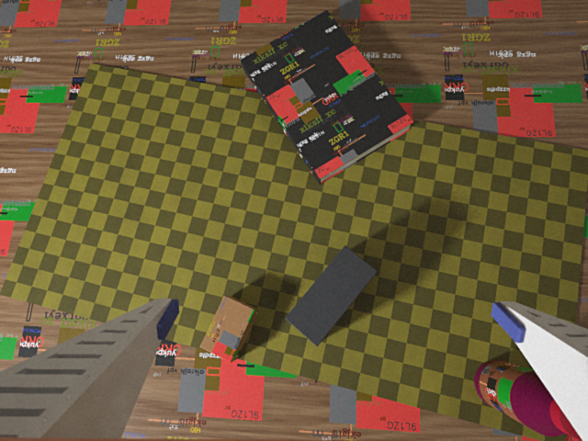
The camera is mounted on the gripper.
### is the bottle at column 522, row 398 behind the box at column 331, row 295 depth-wise
True or false?
False.

### Give the depth of the book at column 325, row 96 relative to the camera.
50.3 centimetres.

### What distance separates the spot at pixel column 485, row 435 from the camera?
42.2 centimetres.

